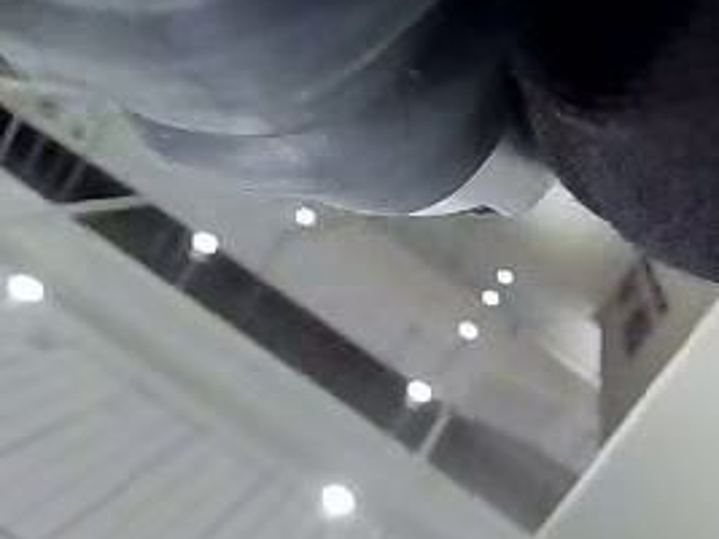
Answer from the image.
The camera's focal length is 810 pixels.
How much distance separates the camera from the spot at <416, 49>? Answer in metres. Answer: It's roughly 0.073m from the lens.
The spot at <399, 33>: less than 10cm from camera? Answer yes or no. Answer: Yes
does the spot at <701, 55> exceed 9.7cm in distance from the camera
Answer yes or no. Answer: No
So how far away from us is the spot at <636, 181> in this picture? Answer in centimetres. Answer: 6.7cm, roughly.
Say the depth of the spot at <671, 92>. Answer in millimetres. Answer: Approximately 59mm.
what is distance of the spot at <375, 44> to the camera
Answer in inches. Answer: Depth: 2.5in.
